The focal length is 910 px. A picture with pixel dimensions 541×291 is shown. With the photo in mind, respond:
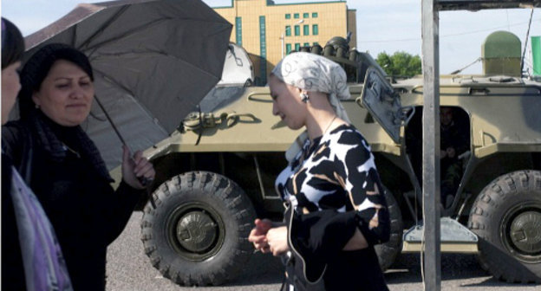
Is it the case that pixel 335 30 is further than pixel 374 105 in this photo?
Yes

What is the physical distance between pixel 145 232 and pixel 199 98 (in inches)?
174

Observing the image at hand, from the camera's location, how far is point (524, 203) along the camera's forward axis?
7.59 metres

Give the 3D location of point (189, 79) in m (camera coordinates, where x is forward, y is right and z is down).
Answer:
(3.58, -0.32, -0.26)

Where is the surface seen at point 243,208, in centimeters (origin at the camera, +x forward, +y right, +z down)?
(776, -23, 54)

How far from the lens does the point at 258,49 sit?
6331 cm

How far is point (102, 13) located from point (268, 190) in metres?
5.51

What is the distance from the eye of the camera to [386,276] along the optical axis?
26.7 ft

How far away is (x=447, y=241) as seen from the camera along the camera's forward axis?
7617 millimetres

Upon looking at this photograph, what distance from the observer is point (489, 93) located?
8.02 m

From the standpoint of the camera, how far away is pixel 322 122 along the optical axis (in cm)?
304

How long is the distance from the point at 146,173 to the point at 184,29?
659mm

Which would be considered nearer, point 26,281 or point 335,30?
point 26,281

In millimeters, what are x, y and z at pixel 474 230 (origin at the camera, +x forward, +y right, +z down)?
(7648, 1720, 719)

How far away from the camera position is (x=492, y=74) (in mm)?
9797

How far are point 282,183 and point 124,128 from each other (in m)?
0.72

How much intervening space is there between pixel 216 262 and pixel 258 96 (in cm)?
154

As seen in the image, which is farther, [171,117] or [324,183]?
[171,117]

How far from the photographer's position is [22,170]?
8.63 ft

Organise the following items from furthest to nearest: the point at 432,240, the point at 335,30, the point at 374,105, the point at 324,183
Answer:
the point at 335,30
the point at 374,105
the point at 432,240
the point at 324,183

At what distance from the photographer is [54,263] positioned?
2.38 meters

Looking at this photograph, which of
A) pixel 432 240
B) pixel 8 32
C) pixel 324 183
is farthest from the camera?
pixel 432 240

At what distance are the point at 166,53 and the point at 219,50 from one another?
26 centimetres
